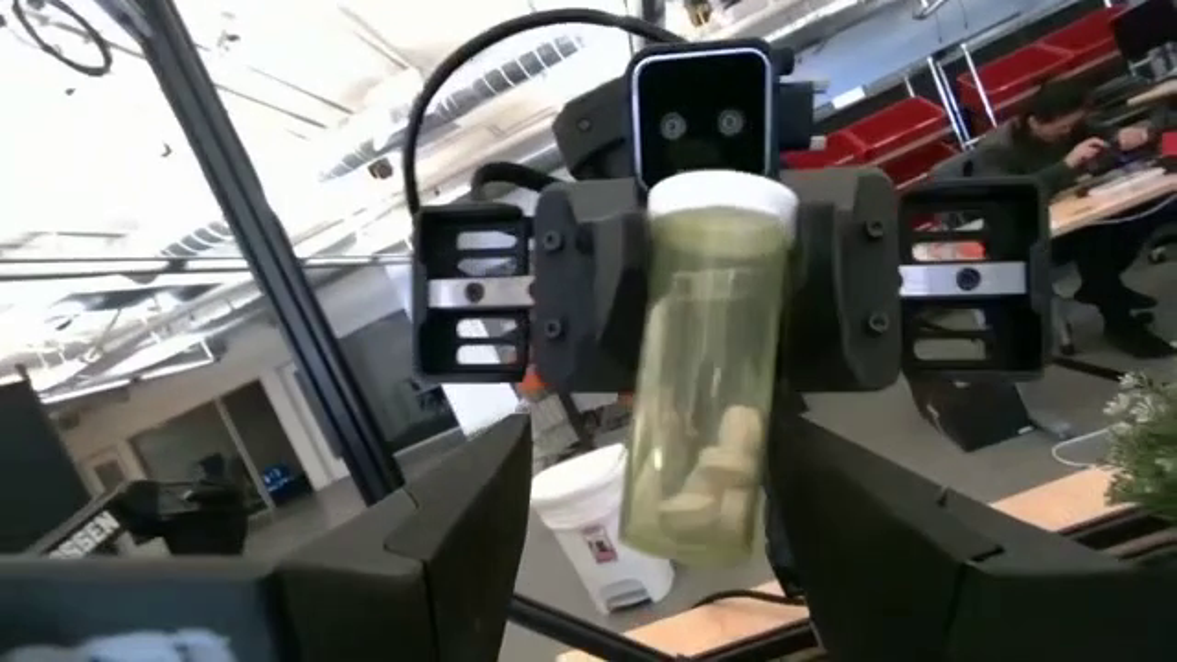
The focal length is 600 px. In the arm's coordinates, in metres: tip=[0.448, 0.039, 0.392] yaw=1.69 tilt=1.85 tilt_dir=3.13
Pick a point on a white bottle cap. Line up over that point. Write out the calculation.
White bottle cap: pixel (701, 190)
Where the gripper would land: (648, 434)
Gap right in the picture ~ 0.027 m
Gap up in the picture ~ 0.000 m
Picture right, in the arm's axes = (cos(yaw), sin(yaw)) = (cos(1.69), sin(1.69)) = (-0.119, 0.993)
Picture up, in the arm's axes = (-sin(yaw), cos(yaw)) = (-0.993, -0.119)
Move = gap right * picture right + gap up * picture up = 0.027 * (-0.119, 0.993) + 0.000 * (-0.993, -0.119) = (-0.003, 0.027) m
New position = tip + move = (0.448, 0.039) + (-0.003, 0.027) = (0.445, 0.066) m
Length of the move = sqrt((-0.003)**2 + 0.027**2) = 0.027 m
Lined up before moving (within 0.02 m)? 0.027 >= 0.02, so no
